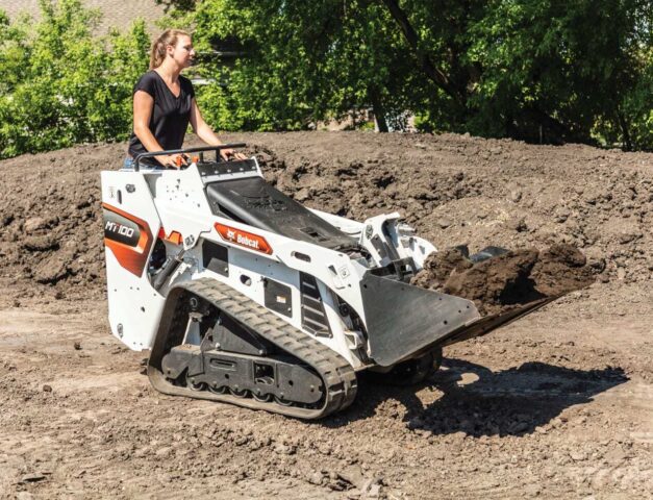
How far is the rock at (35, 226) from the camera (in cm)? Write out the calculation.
Edges: (23, 227), (48, 222)
Actual span ≈ 30.5 cm
Span in pixels = sqrt((48 - 23)^2 + (227 - 222)^2) = 25 px
Focal length ≈ 1020 px
Distance from the camera = focal length * actual span / span in pixels = 1020 * 30.5 / 25 = 1244.4 cm
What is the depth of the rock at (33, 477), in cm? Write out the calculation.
Edges: (20, 479), (46, 476)
Actual span ≈ 13.9 cm
Span in pixels = sqrt((46 - 20)^2 + (479 - 476)^2) = 26 px
Distance from the camera = focal length * actual span / span in pixels = 1020 * 13.9 / 26 = 545.3 cm
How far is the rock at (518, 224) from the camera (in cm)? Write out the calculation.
Edges: (506, 224), (527, 224)
Actual span ≈ 21.5 cm
Span in pixels = 527 - 506 = 21 px
Distance from the camera = focal length * actual span / span in pixels = 1020 * 21.5 / 21 = 1044.3 cm
